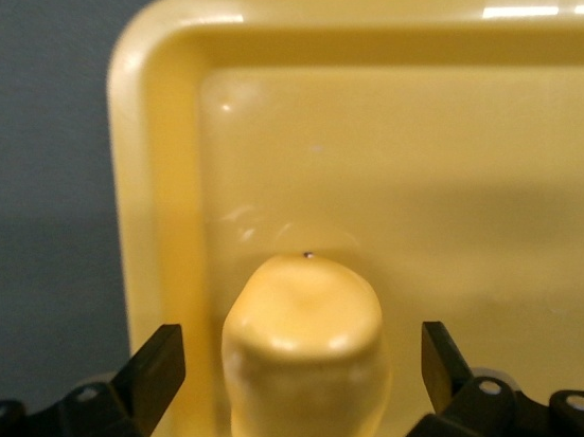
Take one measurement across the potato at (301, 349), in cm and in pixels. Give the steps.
Physical span ~ 6.4 cm
Endpoints: (222, 349), (385, 349)
Span in the image = 385 - 222 = 163 px
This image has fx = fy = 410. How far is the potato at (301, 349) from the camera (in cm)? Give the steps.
Distance from the camera = focal length * physical span / span in the image = 410 * 6.4 / 163 = 16.1 cm
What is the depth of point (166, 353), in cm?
13.7
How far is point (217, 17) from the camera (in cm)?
15.3
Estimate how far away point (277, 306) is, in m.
0.16
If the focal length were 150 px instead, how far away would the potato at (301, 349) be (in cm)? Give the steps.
Distance from the camera = focal length * physical span / span in the image = 150 * 6.4 / 163 = 5.9 cm
